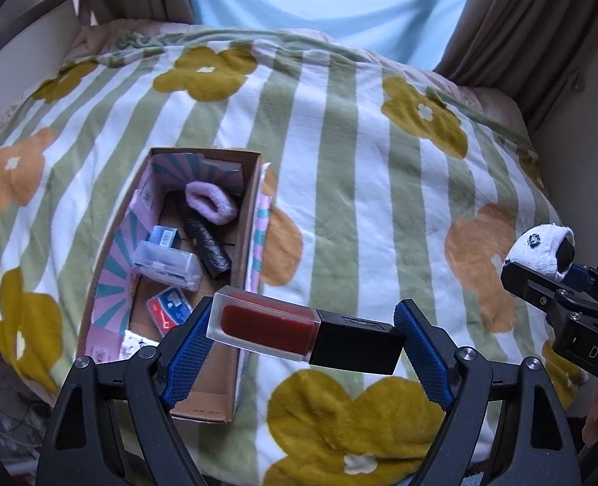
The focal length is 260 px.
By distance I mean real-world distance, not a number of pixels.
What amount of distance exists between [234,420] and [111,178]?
47.1 centimetres

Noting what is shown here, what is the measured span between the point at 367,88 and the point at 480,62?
663 millimetres

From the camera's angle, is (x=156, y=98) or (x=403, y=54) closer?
(x=156, y=98)

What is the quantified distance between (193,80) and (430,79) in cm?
79.2

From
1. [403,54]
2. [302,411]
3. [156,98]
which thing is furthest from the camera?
[403,54]

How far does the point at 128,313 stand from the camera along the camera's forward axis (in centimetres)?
29.5

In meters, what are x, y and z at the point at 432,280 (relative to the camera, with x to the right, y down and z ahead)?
(0.238, 0.069, 0.409)

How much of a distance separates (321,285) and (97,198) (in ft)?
1.452

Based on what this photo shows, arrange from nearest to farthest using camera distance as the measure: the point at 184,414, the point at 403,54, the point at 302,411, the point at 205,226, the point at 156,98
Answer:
the point at 184,414 → the point at 302,411 → the point at 205,226 → the point at 156,98 → the point at 403,54

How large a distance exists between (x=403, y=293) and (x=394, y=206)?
165mm

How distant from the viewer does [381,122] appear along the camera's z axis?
52.9 cm

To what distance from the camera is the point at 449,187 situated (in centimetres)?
48.1

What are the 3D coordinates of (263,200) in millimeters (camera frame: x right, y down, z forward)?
(-58, -70, 413)

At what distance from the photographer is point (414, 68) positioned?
2.354ft

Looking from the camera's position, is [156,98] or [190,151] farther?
[156,98]

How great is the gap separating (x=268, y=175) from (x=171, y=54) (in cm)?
59.6

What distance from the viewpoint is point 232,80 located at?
51.9cm

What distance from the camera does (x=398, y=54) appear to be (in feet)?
2.827

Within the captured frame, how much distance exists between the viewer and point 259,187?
34.4 cm

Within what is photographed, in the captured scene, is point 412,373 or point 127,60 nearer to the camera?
point 412,373

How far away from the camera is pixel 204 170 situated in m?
0.370

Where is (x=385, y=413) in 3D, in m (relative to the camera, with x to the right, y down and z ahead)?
(0.115, 0.233, 0.278)

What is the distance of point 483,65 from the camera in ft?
2.215
